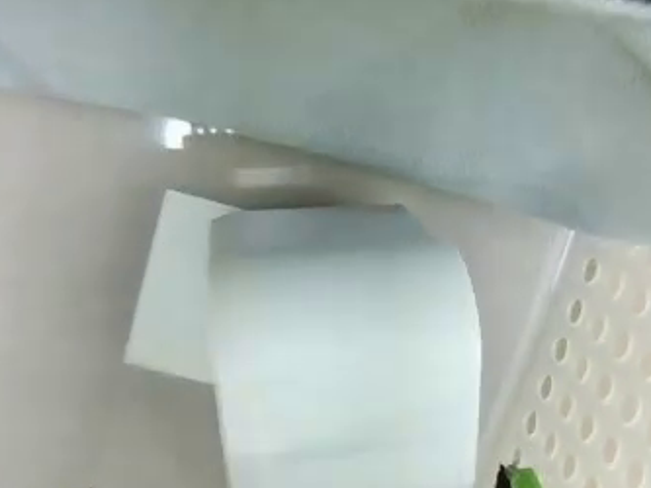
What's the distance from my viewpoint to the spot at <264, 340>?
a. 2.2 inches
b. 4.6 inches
b.
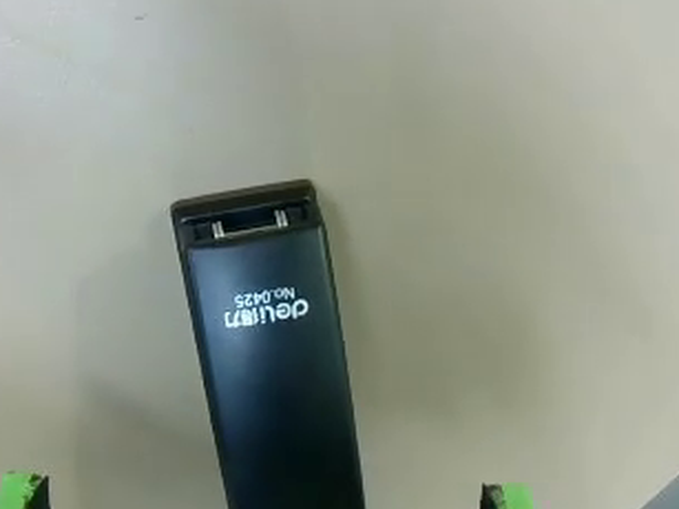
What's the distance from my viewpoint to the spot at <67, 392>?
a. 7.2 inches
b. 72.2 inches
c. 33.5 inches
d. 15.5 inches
a.
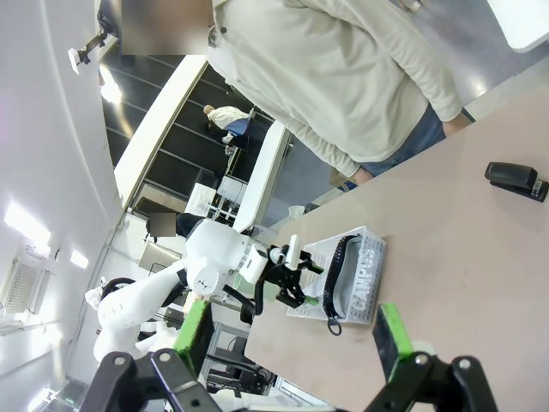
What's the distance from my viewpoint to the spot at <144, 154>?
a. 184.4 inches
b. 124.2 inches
a.
